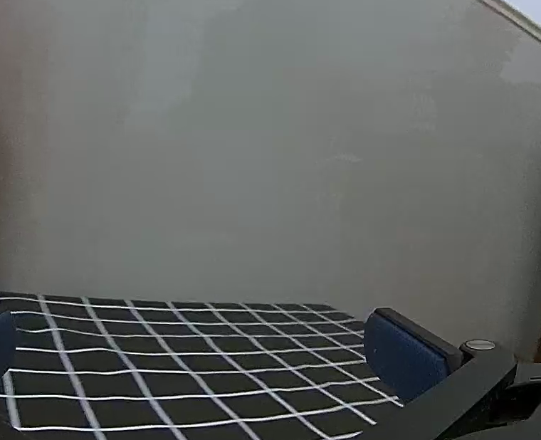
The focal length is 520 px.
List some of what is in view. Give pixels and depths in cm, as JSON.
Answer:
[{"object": "checked table", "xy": [193, 376], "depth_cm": 38.5}]

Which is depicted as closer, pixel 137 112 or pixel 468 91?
pixel 137 112

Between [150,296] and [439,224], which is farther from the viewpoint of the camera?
[439,224]

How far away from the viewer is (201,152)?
588 mm

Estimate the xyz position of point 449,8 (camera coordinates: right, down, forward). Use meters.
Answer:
(0.305, -0.338, 0.794)

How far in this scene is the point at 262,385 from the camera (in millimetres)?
394

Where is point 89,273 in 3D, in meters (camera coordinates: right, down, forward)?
(-0.189, 0.058, 0.535)

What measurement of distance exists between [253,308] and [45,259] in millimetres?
244

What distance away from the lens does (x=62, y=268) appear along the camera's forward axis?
51.9cm

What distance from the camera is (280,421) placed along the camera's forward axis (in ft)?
1.100

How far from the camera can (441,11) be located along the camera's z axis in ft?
2.575

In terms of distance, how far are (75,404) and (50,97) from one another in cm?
32.1

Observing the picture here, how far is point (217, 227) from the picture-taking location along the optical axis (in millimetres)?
611

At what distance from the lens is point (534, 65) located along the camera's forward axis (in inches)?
37.80

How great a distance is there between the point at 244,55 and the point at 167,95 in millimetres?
110

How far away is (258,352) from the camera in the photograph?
471mm

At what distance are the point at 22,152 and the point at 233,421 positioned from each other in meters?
0.335

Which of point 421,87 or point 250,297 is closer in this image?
point 250,297
